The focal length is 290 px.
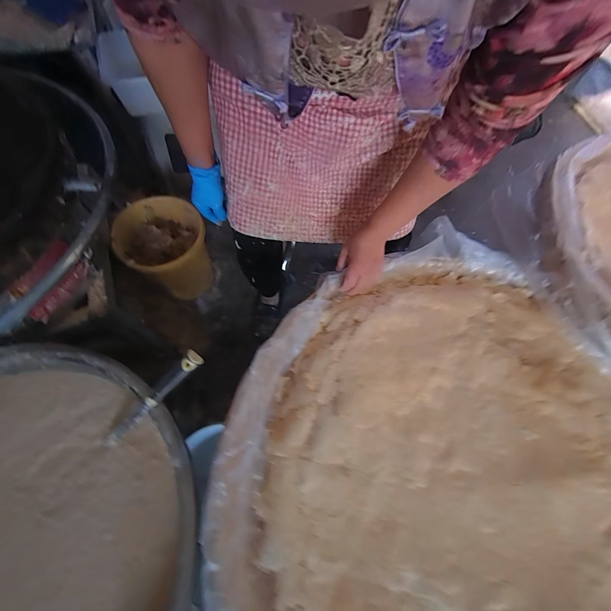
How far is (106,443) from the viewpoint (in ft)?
1.614

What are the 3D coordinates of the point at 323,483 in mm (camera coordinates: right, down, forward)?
(26, 266, 429)

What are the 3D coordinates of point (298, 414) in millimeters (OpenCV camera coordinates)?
(-11, 176, 464)

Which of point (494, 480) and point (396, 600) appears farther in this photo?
point (494, 480)

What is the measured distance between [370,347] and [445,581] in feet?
1.096

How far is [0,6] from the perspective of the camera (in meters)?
0.641

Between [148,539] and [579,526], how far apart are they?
644 mm

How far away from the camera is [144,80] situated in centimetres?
86.4

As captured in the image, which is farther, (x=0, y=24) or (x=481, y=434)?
(x=0, y=24)

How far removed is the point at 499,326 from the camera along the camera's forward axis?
56.8 cm

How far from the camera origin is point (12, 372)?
19.96 inches

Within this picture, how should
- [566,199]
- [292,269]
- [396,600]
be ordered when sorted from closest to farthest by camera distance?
[396,600], [566,199], [292,269]

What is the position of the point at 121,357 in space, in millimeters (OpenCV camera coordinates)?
(-466, 130, 725)

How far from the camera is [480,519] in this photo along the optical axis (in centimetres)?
42.3

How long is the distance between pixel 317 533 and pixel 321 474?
73mm

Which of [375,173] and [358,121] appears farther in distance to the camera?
[375,173]

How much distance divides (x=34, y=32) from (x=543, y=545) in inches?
51.95

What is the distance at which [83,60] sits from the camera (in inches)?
29.61

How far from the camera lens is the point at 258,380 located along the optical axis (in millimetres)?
454

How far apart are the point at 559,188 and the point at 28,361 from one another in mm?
1073

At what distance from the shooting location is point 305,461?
43.4 centimetres

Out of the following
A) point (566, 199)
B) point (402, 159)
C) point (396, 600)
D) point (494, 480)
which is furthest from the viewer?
point (566, 199)

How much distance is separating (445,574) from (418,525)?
61mm
